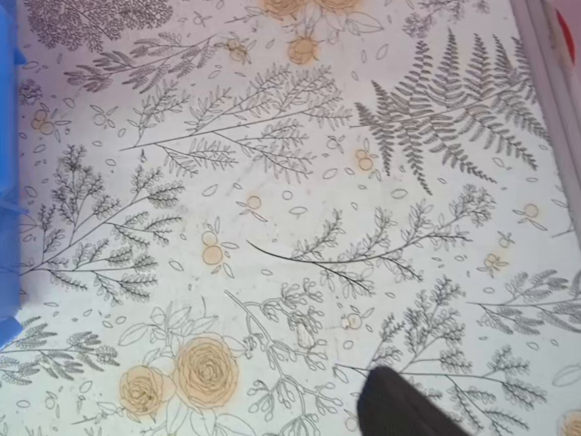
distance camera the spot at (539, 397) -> 353mm
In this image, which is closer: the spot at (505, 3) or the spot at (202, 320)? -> the spot at (202, 320)
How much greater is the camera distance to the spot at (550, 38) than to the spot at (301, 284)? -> 86mm
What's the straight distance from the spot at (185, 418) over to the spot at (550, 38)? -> 365mm
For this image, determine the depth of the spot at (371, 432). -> 108mm
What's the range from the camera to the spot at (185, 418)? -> 292mm
